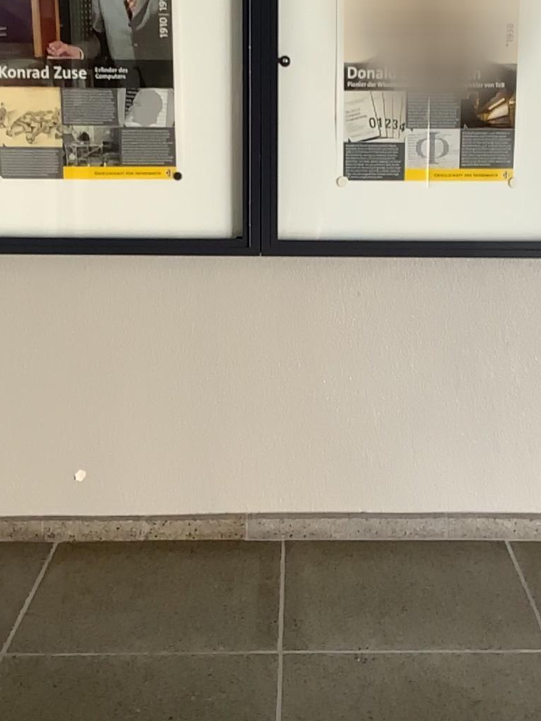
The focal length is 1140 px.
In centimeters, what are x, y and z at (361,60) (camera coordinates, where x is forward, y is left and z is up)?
(316, -26, 85)

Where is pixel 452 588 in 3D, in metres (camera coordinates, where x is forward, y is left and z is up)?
(3.19, -0.50, -0.63)

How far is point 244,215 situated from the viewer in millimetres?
3296

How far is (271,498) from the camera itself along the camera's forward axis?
3528 millimetres

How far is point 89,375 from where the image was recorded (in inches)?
135

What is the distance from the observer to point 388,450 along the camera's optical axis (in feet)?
11.4

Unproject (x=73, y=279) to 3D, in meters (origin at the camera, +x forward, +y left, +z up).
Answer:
(3.36, 0.57, 0.24)

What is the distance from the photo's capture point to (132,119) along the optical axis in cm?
323

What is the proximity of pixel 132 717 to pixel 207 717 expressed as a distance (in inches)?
6.5

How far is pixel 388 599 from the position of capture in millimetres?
3132

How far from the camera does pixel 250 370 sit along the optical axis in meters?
3.42

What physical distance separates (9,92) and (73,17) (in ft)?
0.91

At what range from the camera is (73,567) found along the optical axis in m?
3.35

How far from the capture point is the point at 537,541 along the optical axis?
3473 millimetres
